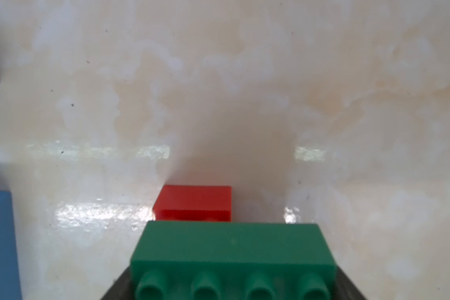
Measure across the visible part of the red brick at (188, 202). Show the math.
Actual span ≈ 3.1 cm
Edges: (155, 202), (231, 204)
Span in pixels = √((231 − 155)² + (204 − 202)²) = 76 px
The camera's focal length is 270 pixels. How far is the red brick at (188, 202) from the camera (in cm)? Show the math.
Depth = focal length × actual span / span in pixels = 270 × 3.1 / 76 = 11.0 cm
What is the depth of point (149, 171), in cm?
12.4
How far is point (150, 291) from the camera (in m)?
0.080
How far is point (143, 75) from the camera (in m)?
0.113
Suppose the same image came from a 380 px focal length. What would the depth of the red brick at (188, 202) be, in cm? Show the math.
Depth = focal length × actual span / span in pixels = 380 × 3.1 / 76 = 15.5 cm
